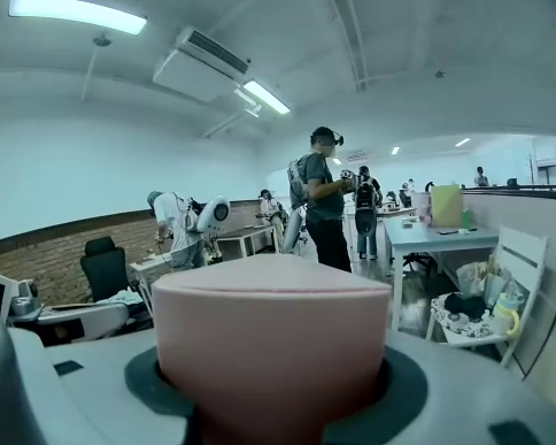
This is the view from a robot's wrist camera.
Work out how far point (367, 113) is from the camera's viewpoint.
3212 mm
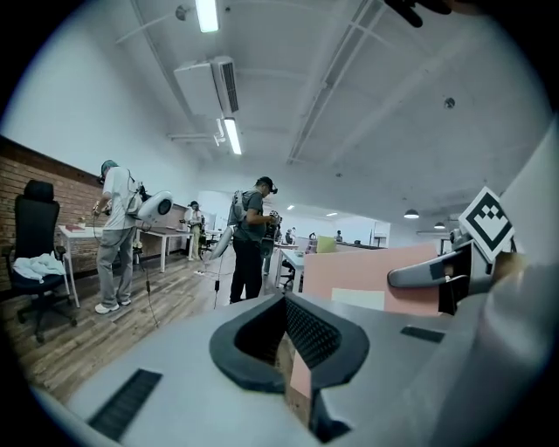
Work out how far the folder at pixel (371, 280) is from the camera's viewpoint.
190 mm
